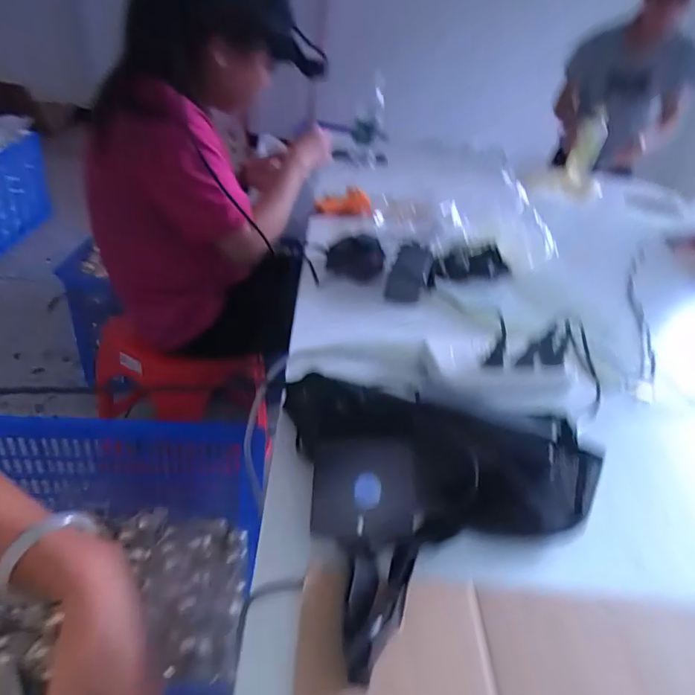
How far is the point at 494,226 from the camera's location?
39.10 inches

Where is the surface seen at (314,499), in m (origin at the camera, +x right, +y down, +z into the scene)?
(-0.027, 0.126, 0.390)

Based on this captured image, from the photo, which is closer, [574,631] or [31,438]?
[574,631]

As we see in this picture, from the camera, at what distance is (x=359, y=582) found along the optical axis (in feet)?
1.063

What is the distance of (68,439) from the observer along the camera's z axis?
3.019ft

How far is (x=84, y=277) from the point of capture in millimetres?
1493

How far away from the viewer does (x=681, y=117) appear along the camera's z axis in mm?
2195

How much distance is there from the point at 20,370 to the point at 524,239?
1680mm

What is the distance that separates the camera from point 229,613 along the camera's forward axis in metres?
0.837

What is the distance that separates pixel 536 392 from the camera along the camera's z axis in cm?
57.2

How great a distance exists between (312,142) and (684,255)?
3.524ft

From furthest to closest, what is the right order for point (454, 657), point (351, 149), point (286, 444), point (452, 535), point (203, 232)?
point (351, 149) > point (203, 232) > point (286, 444) > point (452, 535) > point (454, 657)

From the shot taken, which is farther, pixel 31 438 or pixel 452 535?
pixel 31 438

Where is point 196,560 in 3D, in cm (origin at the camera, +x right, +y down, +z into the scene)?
(-30.2, 42.7, 94.1)

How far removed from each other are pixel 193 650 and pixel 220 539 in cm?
23.4

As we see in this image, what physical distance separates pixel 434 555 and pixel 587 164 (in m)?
1.844

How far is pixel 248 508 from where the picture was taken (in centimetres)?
104.2

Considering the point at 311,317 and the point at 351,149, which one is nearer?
the point at 311,317

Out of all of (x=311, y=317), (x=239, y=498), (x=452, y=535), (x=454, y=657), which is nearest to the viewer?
(x=454, y=657)

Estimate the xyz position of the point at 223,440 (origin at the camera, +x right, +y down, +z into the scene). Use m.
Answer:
(-0.256, 0.193, 0.973)

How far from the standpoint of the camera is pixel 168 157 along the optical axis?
892mm

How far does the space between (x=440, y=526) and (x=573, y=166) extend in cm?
179.9

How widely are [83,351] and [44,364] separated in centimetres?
21.5
